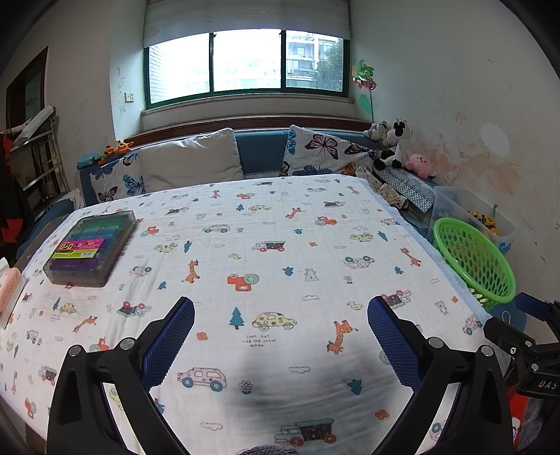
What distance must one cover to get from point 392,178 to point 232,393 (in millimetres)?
1393

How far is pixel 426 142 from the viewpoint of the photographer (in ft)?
3.486

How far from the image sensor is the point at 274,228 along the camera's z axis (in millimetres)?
415

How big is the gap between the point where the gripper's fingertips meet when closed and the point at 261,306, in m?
0.150

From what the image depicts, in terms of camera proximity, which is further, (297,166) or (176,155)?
(297,166)

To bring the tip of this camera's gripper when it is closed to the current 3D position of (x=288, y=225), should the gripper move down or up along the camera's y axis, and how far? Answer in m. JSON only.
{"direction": "up", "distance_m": 0.060}

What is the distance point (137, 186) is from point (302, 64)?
1.869m

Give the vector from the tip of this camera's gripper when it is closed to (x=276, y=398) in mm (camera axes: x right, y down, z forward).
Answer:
(-2, 124, 40)

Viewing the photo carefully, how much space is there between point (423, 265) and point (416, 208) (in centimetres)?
89.2

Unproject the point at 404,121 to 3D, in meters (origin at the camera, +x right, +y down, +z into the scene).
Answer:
(0.844, -0.786, 1.115)

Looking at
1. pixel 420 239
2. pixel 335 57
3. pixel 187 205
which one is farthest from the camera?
pixel 335 57

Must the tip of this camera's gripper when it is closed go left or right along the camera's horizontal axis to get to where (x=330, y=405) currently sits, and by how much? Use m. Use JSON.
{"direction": "right", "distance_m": 0.051}

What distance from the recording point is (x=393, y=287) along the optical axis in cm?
28.8

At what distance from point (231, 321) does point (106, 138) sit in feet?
5.519

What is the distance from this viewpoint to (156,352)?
2.54 inches

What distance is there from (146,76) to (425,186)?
8.245 ft

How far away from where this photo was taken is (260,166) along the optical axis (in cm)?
128.6

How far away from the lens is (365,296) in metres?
0.277

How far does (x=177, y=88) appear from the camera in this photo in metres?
1.555

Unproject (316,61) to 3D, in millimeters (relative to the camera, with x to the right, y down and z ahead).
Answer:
(380, -1794, 1611)

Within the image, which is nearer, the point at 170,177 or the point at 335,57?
the point at 170,177

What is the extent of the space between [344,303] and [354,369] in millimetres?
95

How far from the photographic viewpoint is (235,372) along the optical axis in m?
0.194

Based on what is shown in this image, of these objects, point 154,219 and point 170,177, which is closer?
point 154,219

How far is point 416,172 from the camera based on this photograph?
3.595 ft

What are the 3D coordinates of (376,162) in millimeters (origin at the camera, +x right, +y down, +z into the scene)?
(656, -513, 1295)

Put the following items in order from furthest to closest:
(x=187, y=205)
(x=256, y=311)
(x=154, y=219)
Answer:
(x=187, y=205) > (x=154, y=219) > (x=256, y=311)
